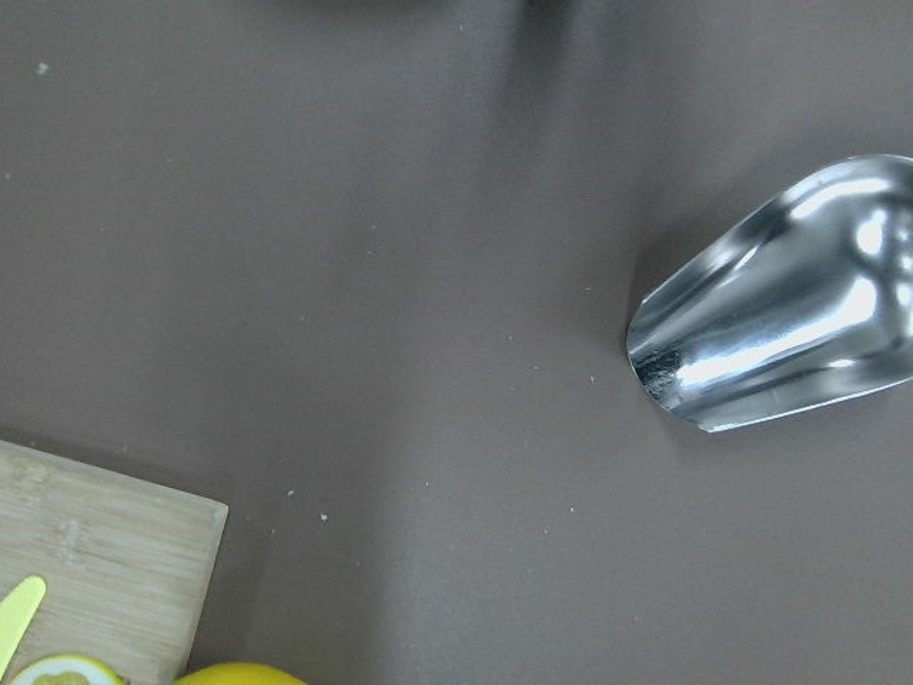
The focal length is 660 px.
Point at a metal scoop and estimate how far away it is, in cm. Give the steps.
Position in the image: (785, 334)
Edge pixels: (757, 210), (810, 409)
Size in pixels = √((810 − 757)² + (409 − 210)²) = 206 px
True size ≈ 9.3 cm
Depth = focal length × true size ÷ size in pixels = 660 × 9.3 ÷ 206 = 29.8 cm
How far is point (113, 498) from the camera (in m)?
0.300
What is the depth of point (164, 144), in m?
0.310
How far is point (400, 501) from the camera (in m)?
0.314
